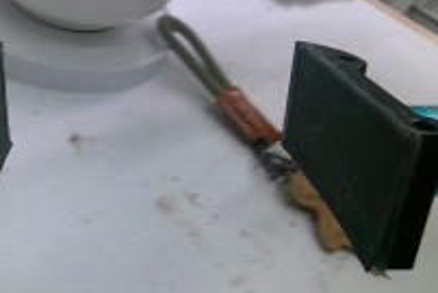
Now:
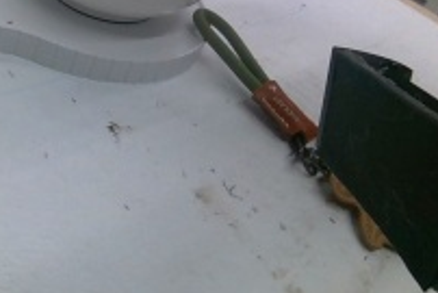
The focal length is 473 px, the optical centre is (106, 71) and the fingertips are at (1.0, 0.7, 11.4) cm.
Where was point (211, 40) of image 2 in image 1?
[175, 46]
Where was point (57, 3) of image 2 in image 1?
[19, 13]
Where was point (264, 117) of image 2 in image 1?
[227, 123]
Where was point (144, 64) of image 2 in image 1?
[107, 73]
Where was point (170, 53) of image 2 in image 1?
[134, 61]
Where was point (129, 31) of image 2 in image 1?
[92, 40]
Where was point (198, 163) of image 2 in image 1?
[160, 173]
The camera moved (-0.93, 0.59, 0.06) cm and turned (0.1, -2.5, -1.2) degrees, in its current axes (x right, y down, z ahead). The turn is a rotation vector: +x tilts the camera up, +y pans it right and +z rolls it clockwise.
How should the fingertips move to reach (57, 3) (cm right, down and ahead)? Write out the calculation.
Match in image 1: (19, 13)
Lens distortion: small
Corrected for the turn = (19, 13) rotated by (-0.1, 2.5, 1.2) degrees = (41, 13)
Disparity in x = 41 - 57 = -16 px
Pixels from centre = 41 - 106 = -65 px
Depth = (focal length × move right - pixels from centre × move ahead) / disparity = (473 × (-0.93) - (-65) × 0.06) / (-16) = (-439.89 - (-3.9)) / (-16) = -435.99 / (-16) = 27.2 cm
Right of the camera = (x - centre x) × depth / focal length = (57 - 106) × 27.2 / 473 = -2.8 cm
Down from the camera = (y - centre y) × depth / focal length = (3 - 71) × 27.2 / 473 = -3.9 cm
Offset = (right, down, depth) - fingertips = (-2.8, -3.9, 27.2) - (1.0, 0.7, 11.4) = (-3.8, -4.6, 15.8) cm
Would the fingertips close on that exact spot? no
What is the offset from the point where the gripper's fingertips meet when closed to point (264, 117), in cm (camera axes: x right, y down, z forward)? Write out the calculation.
Match in image 1: (227, 123)
Lens distortion: small, but the point shifts too little to triangulate reliably
Depth ≈ 27.7 cm
Right of the camera = (x - centre x) × depth / focal length = (264 - 106) × 27.7 / 473 = 9.3 cm
Down from the camera = (y - centre y) × depth / focal length = (117 - 71) × 27.7 / 473 = 2.7 cm
Offset = (right, down, depth) - fingertips = (9.3, 2.7, 27.7) - (1.0, 0.7, 11.4) = (8.3, 2.0, 16.3) cm
Would the fingertips close on that exact spot? no
